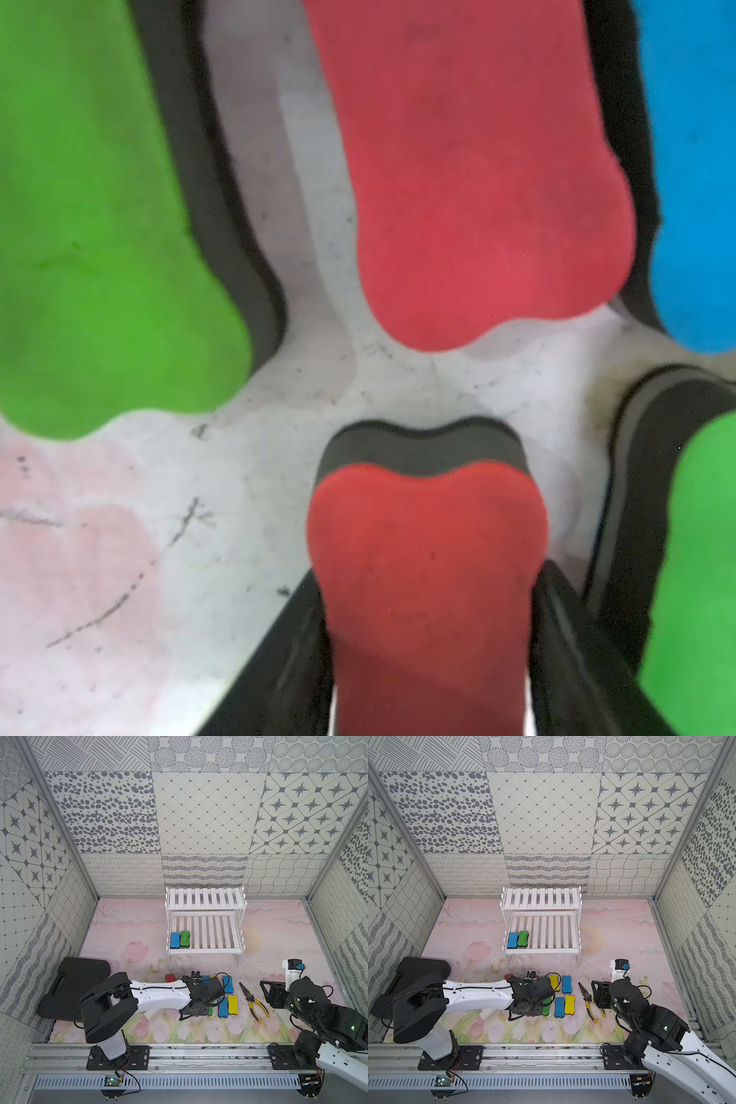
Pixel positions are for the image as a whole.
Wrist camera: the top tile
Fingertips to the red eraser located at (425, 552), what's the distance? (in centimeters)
The red eraser located at (425, 552) is 2.9 cm away.
